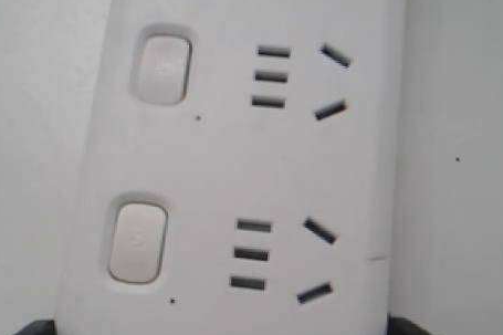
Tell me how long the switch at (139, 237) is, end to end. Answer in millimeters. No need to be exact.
My estimate is 16 mm.
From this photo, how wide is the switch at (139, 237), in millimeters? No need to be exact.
10 mm or so.
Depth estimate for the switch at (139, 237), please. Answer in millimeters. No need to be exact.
The depth is 112 mm.
